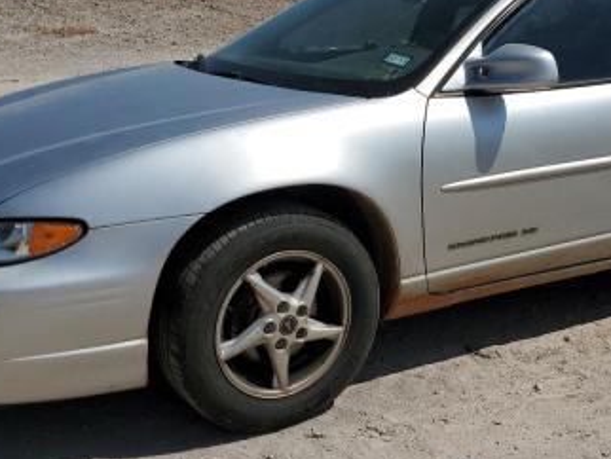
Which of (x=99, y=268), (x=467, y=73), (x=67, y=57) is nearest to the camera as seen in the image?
(x=99, y=268)

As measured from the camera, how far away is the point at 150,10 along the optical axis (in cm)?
1940

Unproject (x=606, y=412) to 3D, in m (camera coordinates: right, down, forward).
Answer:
(1.02, 0.62, 3.70)

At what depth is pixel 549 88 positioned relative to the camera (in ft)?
13.0

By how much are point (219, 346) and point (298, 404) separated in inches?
14.9

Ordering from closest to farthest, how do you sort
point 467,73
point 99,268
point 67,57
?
point 99,268 < point 467,73 < point 67,57

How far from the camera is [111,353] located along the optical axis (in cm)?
329

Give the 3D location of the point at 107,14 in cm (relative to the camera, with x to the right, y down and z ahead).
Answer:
(-332, -362, 1875)

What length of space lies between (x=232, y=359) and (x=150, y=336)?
0.26 meters

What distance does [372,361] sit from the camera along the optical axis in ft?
13.7

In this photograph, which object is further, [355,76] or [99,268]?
[355,76]

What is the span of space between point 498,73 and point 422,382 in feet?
3.76

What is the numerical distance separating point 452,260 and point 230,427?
96cm

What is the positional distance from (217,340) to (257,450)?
1.29ft

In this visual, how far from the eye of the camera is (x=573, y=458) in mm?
3397

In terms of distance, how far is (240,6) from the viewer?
67.0ft

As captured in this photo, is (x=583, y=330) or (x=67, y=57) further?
(x=67, y=57)

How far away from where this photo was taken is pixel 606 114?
404cm

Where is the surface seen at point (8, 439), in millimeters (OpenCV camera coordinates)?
(-937, 664, 3607)

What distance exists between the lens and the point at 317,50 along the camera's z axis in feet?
14.0

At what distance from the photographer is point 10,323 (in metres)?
3.13

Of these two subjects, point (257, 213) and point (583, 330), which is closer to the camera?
point (257, 213)

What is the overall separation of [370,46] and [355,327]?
3.69 feet
